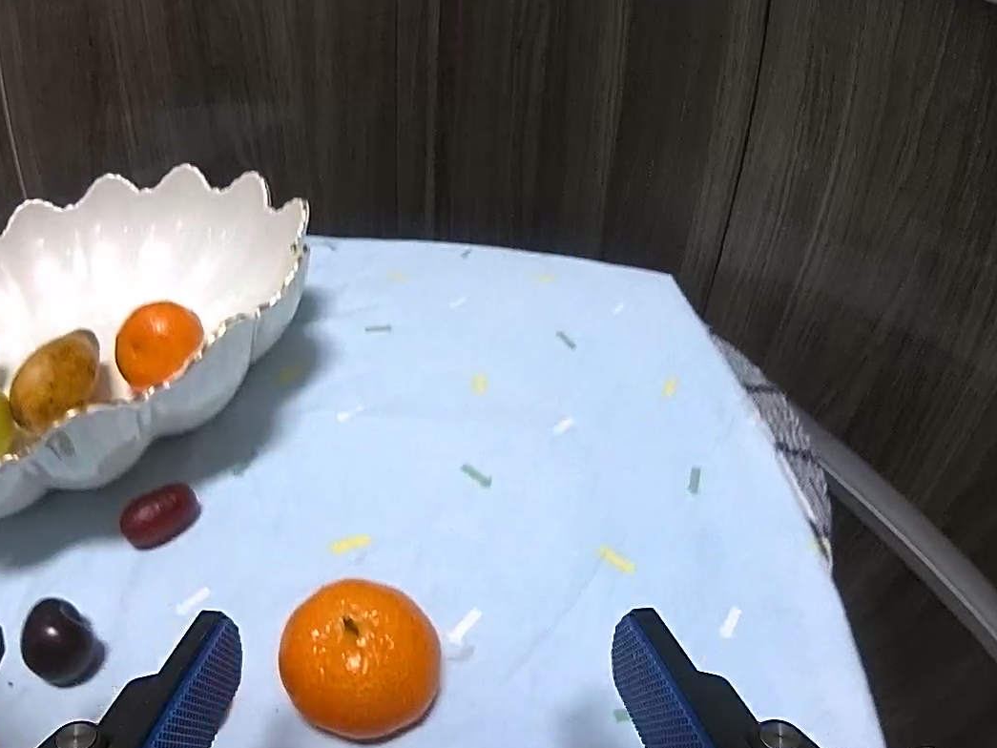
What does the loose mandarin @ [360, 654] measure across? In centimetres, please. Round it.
5 centimetres

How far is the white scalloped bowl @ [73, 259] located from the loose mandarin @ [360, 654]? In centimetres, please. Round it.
35 centimetres

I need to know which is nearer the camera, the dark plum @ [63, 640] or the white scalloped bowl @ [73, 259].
the dark plum

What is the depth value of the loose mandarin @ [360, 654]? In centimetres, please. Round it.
15 centimetres

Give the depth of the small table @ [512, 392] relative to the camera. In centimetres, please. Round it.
28 centimetres

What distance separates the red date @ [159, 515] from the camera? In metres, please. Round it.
0.21 metres

